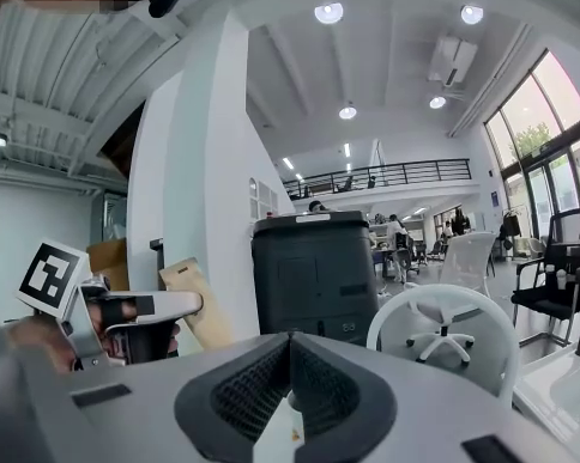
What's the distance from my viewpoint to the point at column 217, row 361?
about 0.2 feet
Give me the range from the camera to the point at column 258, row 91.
about 14.9 feet
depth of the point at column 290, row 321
about 2.2 feet
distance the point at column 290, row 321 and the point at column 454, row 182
about 21.8 feet
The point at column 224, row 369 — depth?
about 0.2 feet
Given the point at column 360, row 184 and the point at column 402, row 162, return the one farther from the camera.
the point at column 360, row 184
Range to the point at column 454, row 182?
about 14.5 feet
